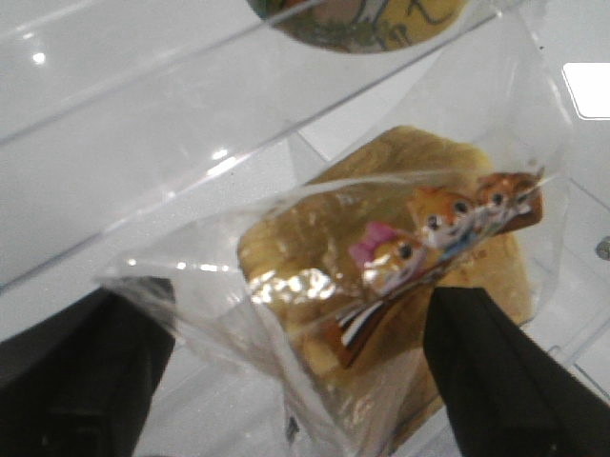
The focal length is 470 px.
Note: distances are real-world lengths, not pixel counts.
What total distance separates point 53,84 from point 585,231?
414mm

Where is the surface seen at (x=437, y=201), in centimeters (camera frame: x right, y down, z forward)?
(3.2, -0.1, 11.4)

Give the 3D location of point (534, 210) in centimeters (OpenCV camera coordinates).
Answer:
(6.4, 0.1, 13.1)

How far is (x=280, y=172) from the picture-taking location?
342 millimetres

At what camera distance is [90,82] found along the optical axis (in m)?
0.382

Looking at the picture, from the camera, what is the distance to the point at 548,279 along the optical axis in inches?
11.67

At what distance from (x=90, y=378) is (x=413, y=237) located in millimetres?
70

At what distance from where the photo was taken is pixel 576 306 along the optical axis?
0.941ft

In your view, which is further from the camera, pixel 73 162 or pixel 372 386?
pixel 73 162

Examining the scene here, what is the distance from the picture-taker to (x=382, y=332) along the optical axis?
10.8cm

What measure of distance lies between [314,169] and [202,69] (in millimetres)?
132

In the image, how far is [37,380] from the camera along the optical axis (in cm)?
7.1

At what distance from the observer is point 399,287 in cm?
10.6

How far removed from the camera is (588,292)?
291 millimetres

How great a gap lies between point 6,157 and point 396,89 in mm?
308

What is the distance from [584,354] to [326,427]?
0.223m

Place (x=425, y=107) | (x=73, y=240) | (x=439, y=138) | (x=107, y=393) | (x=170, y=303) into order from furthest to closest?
(x=425, y=107), (x=73, y=240), (x=170, y=303), (x=439, y=138), (x=107, y=393)

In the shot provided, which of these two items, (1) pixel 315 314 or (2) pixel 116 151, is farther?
(2) pixel 116 151

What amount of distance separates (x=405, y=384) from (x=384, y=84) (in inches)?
12.30

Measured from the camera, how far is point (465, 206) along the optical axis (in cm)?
11.5

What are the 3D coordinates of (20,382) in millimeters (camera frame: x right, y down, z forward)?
(-41, 25, 68)

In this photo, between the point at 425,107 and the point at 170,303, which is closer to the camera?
the point at 170,303

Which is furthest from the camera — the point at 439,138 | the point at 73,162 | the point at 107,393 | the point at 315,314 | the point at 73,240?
the point at 73,162
